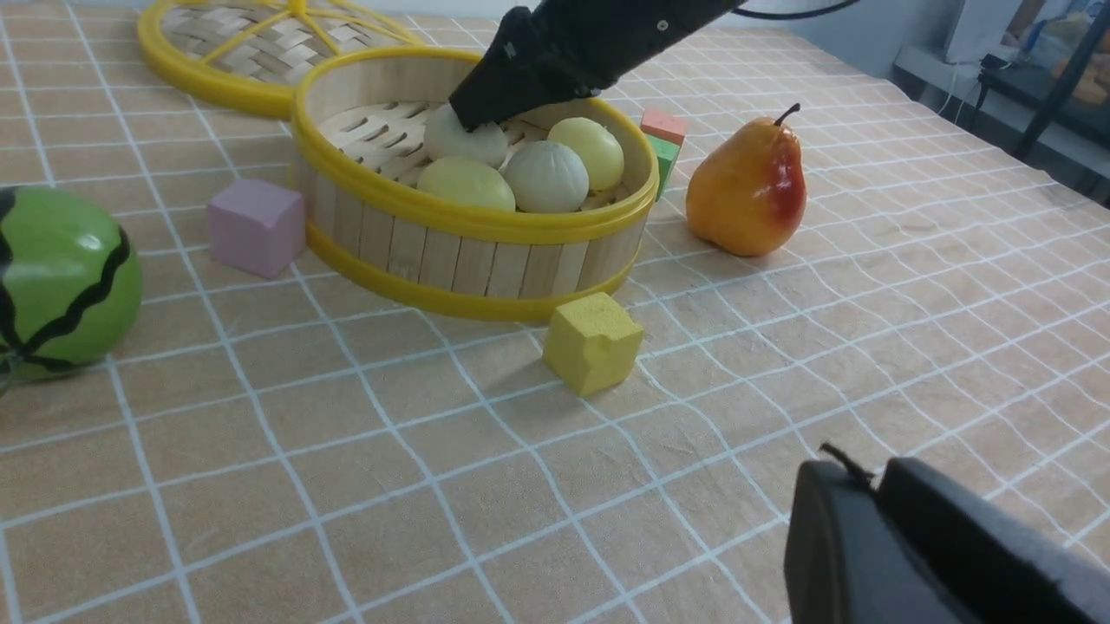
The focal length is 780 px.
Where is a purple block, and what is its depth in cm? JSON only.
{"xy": [256, 211], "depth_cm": 39.4}
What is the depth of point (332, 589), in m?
0.281
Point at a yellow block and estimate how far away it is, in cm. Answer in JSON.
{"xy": [595, 336], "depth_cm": 38.7}
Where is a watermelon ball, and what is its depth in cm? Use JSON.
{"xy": [71, 276], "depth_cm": 29.1}
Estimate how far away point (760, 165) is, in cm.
51.9
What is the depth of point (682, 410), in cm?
41.0
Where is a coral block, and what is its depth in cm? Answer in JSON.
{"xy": [661, 124], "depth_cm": 61.8}
